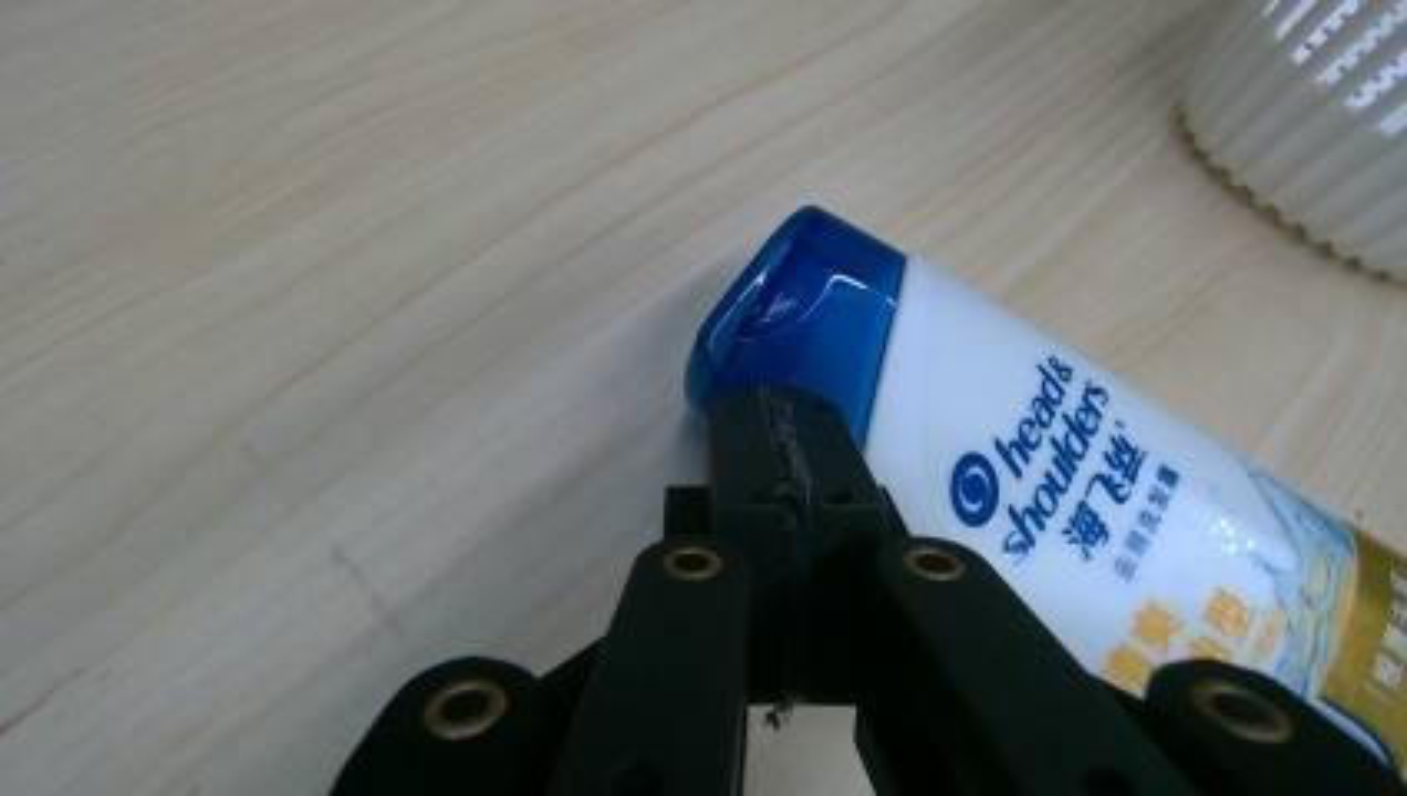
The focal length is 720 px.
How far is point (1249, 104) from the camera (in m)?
0.17
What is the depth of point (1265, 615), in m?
0.10
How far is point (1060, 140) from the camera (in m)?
0.18
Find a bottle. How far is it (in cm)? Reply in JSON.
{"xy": [1166, 555], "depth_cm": 10.7}
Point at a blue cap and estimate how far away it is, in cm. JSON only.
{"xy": [794, 333], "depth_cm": 10.2}
